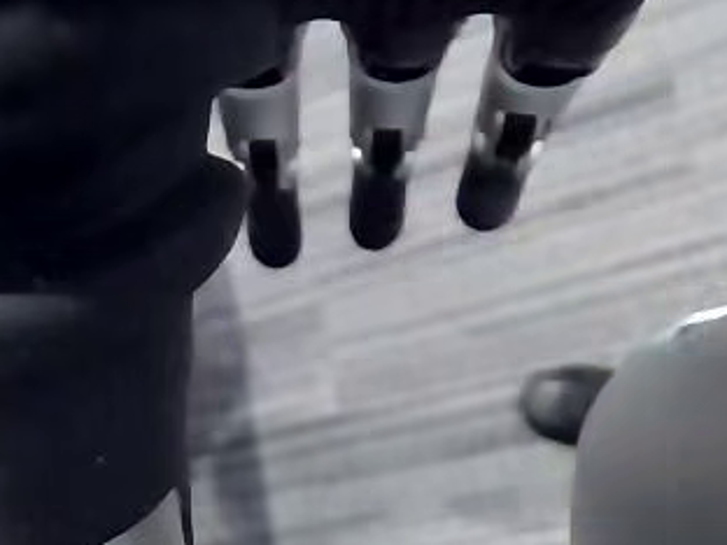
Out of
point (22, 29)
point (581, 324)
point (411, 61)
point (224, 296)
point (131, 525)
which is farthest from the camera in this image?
point (224, 296)

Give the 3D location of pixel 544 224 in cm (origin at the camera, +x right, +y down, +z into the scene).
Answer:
(16.3, -4.3, 65.0)

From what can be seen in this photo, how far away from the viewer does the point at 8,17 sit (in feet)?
0.15

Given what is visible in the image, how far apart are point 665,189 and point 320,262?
327mm

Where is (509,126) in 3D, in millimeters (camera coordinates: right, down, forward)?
(29, -29, 144)

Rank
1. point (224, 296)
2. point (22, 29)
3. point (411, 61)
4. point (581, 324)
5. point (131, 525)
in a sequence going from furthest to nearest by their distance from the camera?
1. point (224, 296)
2. point (581, 324)
3. point (411, 61)
4. point (131, 525)
5. point (22, 29)

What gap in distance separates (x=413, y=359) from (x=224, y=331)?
216 millimetres

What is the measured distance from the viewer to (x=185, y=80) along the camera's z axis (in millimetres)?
57

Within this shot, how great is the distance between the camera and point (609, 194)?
0.63 meters

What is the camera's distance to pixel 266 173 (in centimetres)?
14.7

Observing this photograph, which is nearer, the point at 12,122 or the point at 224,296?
the point at 12,122

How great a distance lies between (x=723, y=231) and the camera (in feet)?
1.94

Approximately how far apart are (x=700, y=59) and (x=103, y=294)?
2.233 ft

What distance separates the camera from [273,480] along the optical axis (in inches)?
27.06

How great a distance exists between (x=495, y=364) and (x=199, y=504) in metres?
0.34

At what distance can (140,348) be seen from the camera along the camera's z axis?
0.06 m

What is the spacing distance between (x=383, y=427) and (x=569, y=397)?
0.582 ft

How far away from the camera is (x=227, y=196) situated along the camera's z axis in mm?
70

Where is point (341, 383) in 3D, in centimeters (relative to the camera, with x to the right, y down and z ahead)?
(-2.2, 10.9, 68.6)

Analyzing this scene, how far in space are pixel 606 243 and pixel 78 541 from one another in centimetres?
61.0

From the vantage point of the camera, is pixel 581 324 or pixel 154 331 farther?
pixel 581 324

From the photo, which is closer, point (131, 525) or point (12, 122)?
point (12, 122)

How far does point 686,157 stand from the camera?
618 millimetres
